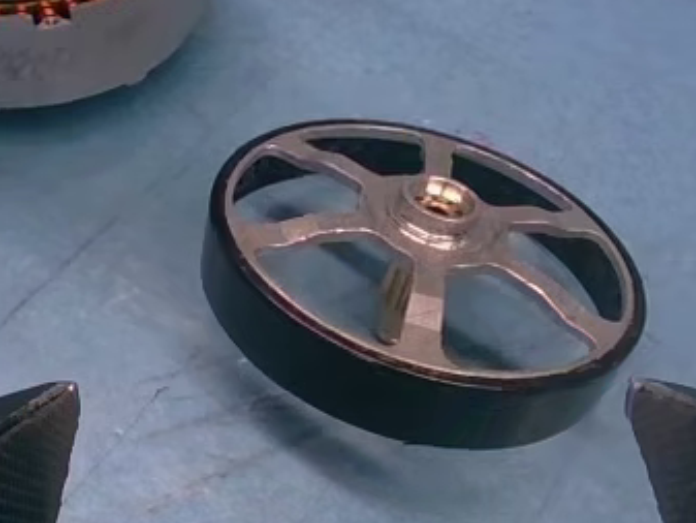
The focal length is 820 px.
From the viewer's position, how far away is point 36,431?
0.275 ft

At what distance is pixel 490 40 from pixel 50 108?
5.37 inches

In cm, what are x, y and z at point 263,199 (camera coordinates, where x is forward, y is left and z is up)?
(20.2, 2.1, 1.5)

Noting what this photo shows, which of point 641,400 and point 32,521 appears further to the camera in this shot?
point 641,400

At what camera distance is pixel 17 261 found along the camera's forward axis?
0.599 ft

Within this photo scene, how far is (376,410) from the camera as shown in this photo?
0.149m

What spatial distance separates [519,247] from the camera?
19.4cm

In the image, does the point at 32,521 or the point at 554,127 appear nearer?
the point at 32,521

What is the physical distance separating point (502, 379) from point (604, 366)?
24 mm

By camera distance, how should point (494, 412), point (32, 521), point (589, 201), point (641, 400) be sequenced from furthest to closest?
1. point (589, 201)
2. point (494, 412)
3. point (641, 400)
4. point (32, 521)

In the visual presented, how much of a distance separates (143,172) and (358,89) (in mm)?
70

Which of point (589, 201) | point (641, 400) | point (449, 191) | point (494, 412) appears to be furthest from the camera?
point (589, 201)

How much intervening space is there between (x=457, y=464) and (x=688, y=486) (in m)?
0.082

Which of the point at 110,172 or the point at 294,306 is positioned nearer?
the point at 294,306

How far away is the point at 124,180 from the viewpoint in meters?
0.206

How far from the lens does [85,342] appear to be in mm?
173

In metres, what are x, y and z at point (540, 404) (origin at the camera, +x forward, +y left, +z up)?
(0.154, -0.035, -0.027)

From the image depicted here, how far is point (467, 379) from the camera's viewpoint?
0.148 metres

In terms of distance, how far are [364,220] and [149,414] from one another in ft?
0.200

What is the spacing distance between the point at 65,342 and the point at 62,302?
10 mm

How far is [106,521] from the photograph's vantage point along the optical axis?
0.501 feet

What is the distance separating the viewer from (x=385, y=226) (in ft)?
0.578

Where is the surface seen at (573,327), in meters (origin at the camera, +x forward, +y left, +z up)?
(0.169, -0.045, -0.014)
